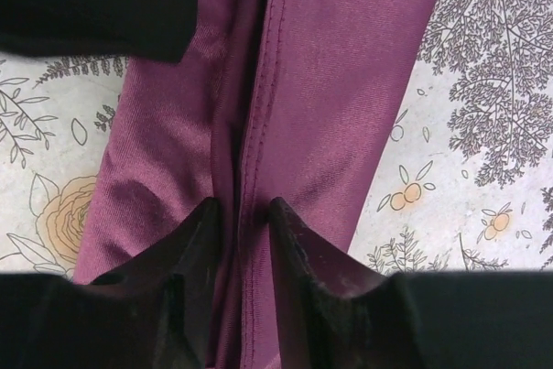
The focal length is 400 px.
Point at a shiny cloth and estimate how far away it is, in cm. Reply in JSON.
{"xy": [251, 124], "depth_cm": 13.6}
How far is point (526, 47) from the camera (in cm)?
17.2
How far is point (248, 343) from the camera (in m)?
0.15
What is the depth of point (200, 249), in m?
0.10
